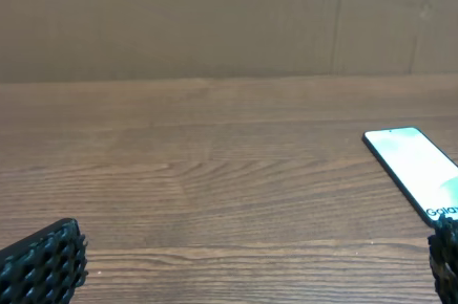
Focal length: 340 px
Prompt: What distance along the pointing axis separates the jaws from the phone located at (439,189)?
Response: 20.7 cm.

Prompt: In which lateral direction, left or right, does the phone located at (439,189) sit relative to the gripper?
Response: Right.

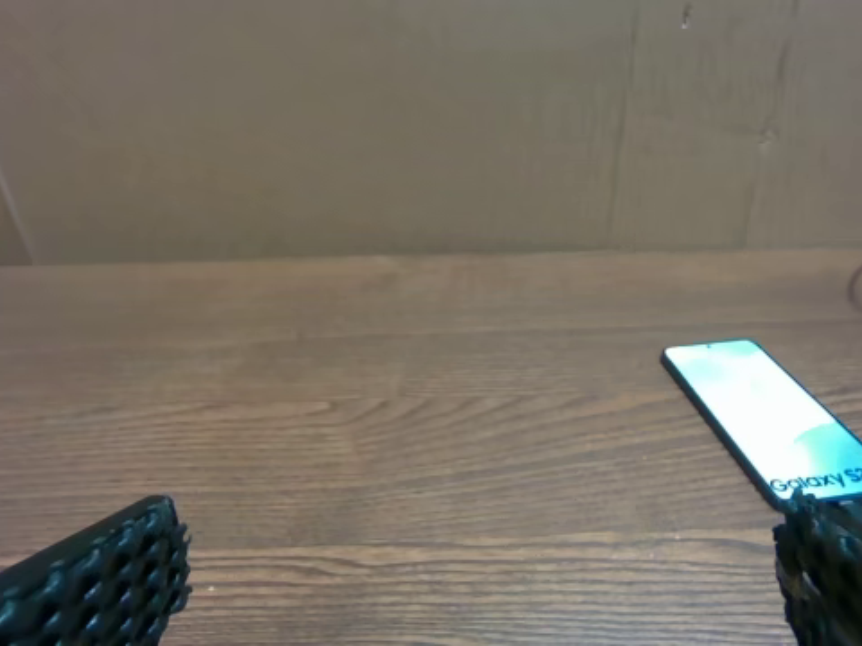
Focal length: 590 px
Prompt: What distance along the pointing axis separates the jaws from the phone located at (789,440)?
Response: 21.1 cm.

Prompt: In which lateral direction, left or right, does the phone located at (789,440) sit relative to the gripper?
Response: Right.

